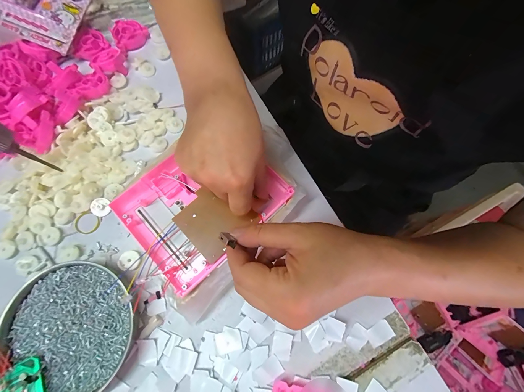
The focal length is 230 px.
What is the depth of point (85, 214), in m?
0.292
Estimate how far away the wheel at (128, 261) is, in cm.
27.7
